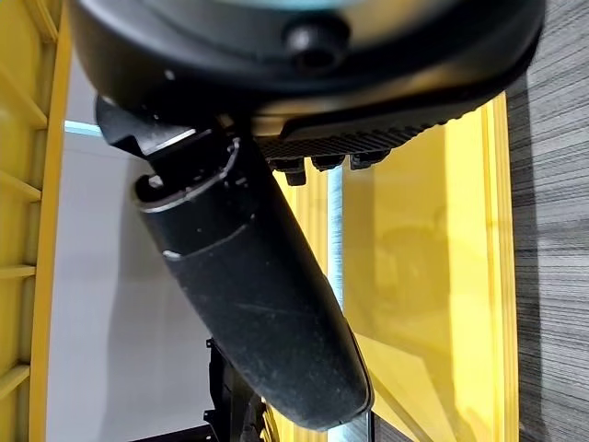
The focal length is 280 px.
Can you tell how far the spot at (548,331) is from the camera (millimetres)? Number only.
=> 579
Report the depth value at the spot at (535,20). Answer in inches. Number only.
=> 2.2
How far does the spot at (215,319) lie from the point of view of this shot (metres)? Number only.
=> 0.077
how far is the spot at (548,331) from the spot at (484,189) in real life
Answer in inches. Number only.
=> 14.0
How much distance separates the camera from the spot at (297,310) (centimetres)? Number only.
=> 7.9
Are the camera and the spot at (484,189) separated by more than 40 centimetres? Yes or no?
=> yes
